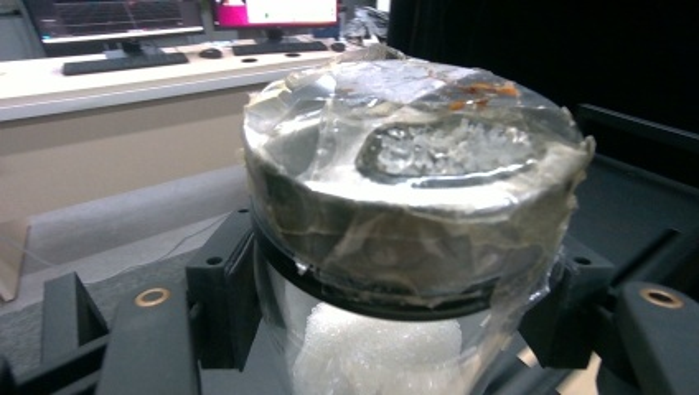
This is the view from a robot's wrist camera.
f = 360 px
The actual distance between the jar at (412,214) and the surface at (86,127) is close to 1533 millimetres.
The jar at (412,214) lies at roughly 49 millimetres from the camera.
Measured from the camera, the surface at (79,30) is 1541 millimetres away.
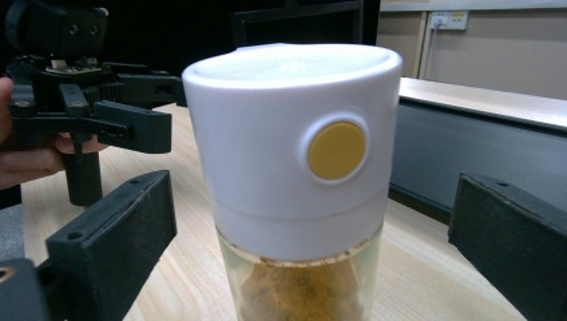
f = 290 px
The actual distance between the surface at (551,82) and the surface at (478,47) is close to 305 millimetres.
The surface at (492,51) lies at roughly 1232 millimetres from the camera.
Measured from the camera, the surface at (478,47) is 1258 millimetres away.
